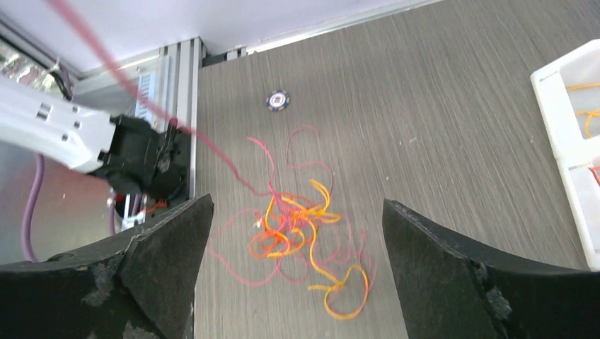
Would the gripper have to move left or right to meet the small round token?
Left.

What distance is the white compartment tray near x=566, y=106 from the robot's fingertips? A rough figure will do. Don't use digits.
Three hundred eighty-one millimetres.

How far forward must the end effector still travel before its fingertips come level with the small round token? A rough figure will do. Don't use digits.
Three hundred twenty-nine millimetres.

